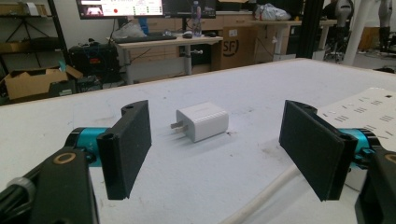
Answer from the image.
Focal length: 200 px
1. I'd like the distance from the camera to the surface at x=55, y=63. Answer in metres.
~2.481 metres
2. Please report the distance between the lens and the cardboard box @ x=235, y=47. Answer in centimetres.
~251.0 centimetres
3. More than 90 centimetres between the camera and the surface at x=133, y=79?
Yes
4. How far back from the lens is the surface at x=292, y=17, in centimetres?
~204.0 centimetres
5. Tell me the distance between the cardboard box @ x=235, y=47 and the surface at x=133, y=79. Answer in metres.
~1.375 metres
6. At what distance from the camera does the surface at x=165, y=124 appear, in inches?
~10.8 inches
